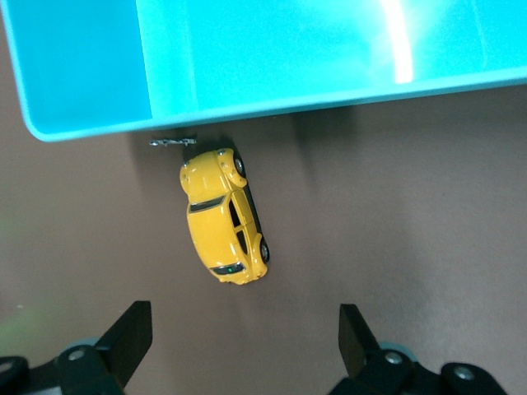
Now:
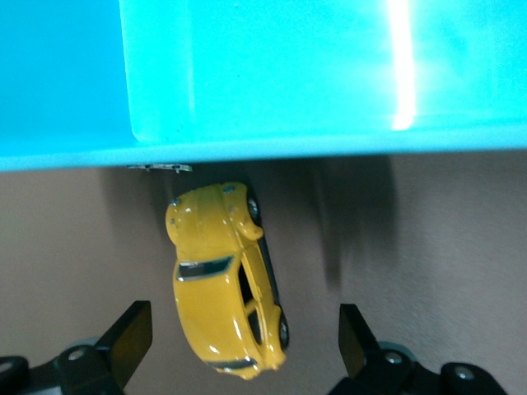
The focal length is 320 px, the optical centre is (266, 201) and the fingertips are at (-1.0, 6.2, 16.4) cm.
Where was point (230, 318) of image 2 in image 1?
[224, 235]
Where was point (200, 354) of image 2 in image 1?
[206, 263]
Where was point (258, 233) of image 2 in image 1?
[243, 182]
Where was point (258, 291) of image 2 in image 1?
[244, 219]
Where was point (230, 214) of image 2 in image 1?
[222, 168]
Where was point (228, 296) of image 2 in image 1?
[223, 220]
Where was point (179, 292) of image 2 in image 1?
[190, 221]
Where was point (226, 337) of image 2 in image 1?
[223, 249]
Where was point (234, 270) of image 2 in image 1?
[226, 203]
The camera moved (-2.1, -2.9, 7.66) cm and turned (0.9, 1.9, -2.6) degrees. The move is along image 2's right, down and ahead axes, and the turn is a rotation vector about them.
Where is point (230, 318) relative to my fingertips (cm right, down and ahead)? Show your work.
Match in image 1: (224, 235)
Lens distortion: small
Corrected for the turn = (224, 235) rotated by (-0.9, -1.9, 2.6) degrees = (211, 238)
Parallax in y = 238 - 318 = -80 px
Pixels from centre = 238 - 201 = 37 px
Depth = (focal length × move down - pixels from centre × move ahead) / parallax = (320 × (-2.9) - 37 × 7.66) / (-80) = (-928 - 283.42) / (-80) = -1211.42 / (-80) = 15.1 cm
Right of the camera = (x - centre x) × depth / focal length = (230 - 266) × 15.1 / 320 = -1.7 cm
Down from the camera = (y - centre y) × depth / focal length = (318 - 201) × 15.1 / 320 = 5.5 cm
From the fingertips = (right, down, depth) - fingertips = (-1.7, 5.5, 15.1) - (-1.0, 6.2, 16.4) = (-0.7, -0.7, -1.3) cm
If I closed now, would that point be between the fingertips? yes
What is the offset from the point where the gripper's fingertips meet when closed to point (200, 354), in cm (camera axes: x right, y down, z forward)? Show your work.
Match in image 1: (206, 263)
Lens distortion: small
Corrected for the turn = (206, 263) rotated by (-0.9, -1.9, 2.6) degrees = (192, 266)
Parallax in y = 266 - 354 = -88 px
Pixels from centre = 266 - 201 = 65 px
Depth = (focal length × move down - pixels from centre × move ahead) / parallax = (320 × (-2.9) - 65 × 7.66) / (-88) = (-928 - 497.9) / (-88) = -1425.9 / (-88) = 16.2 cm
Right of the camera = (x - centre x) × depth / focal length = (200 - 266) × 16.2 / 320 = -3.3 cm
Down from the camera = (y - centre y) × depth / focal length = (354 - 201) × 16.2 / 320 = 7.7 cm
From the fingertips = (right, down, depth) - fingertips = (-3.3, 7.7, 16.2) - (-1.0, 6.2, 16.4) = (-2.3, 1.5, -0.2) cm
If I closed now, would that point be between the fingertips? maybe
